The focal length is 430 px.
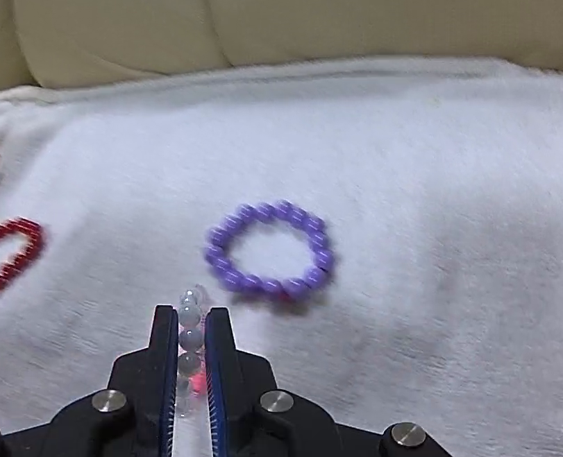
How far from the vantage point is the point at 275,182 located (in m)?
0.230

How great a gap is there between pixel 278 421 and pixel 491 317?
0.413 feet

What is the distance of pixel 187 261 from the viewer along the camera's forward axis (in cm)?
20.6

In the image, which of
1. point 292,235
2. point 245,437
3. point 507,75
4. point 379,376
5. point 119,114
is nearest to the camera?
point 245,437

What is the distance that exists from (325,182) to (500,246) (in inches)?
3.82

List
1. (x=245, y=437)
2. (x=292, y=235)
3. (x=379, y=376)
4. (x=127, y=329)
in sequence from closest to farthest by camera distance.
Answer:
(x=245, y=437), (x=379, y=376), (x=127, y=329), (x=292, y=235)

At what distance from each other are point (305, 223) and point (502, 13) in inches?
8.30

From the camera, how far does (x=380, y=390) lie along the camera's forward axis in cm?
15.7

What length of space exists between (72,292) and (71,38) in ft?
0.824

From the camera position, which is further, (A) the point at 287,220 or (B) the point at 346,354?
(A) the point at 287,220

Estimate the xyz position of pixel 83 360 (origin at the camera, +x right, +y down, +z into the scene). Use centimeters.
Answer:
(-9.0, 6.4, 17.8)

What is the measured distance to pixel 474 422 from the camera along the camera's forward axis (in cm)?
14.2

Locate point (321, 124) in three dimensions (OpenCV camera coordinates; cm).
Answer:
(2.5, -6.3, 25.5)

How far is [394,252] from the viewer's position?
7.59 inches

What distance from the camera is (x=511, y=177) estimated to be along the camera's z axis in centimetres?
20.6

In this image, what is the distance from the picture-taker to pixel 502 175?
8.20 inches

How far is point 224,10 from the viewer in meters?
0.273

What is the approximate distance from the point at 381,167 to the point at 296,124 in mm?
63

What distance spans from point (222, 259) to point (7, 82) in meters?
0.384

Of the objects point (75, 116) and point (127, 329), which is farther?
point (75, 116)

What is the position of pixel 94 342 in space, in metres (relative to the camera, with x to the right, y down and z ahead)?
(-0.087, 0.055, 0.183)

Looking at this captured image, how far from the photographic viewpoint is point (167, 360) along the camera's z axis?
92mm

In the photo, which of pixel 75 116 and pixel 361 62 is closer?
pixel 361 62
